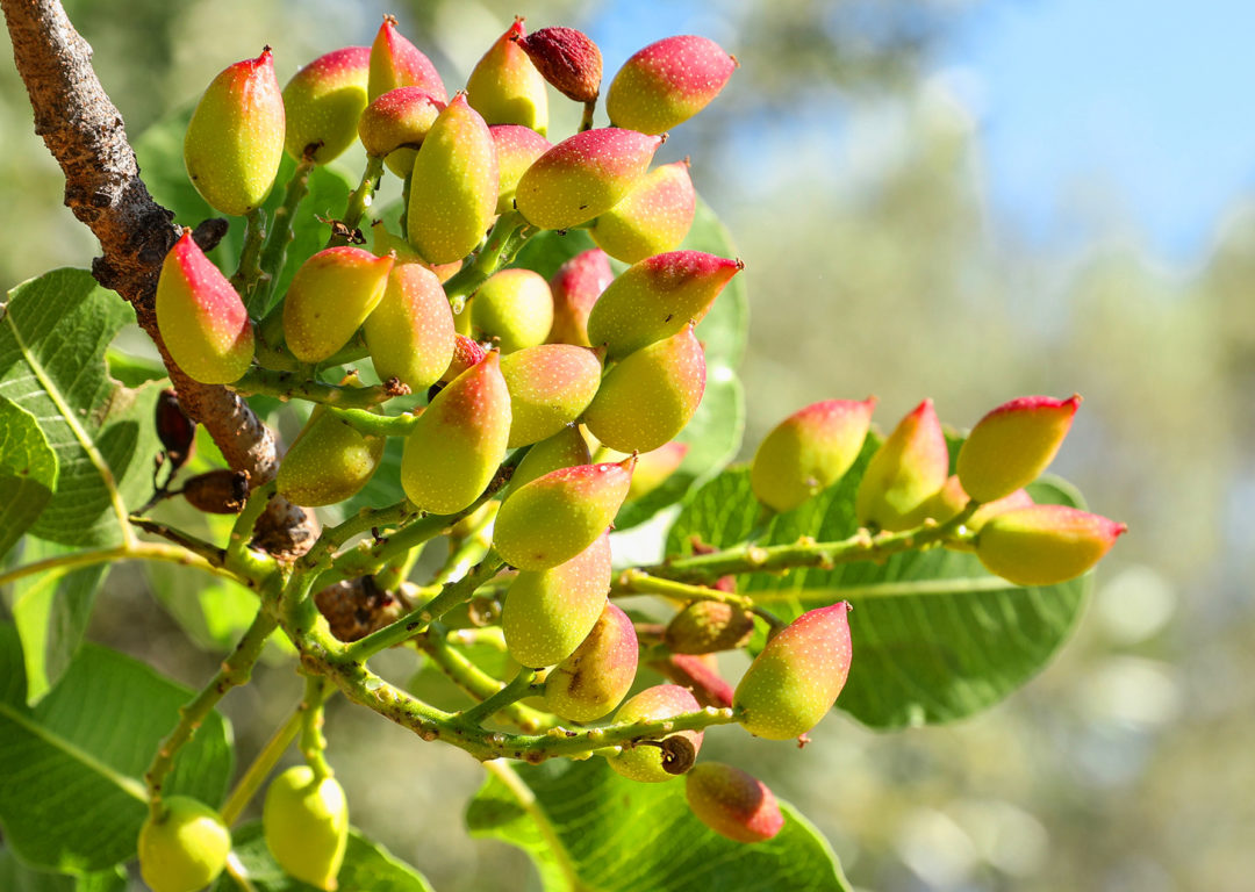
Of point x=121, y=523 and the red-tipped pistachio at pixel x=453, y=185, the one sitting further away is point x=121, y=523.
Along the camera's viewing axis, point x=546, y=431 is 23.3 centimeters out.
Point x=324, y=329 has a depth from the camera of 22.2 centimeters.
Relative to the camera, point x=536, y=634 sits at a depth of 22.6 centimeters.
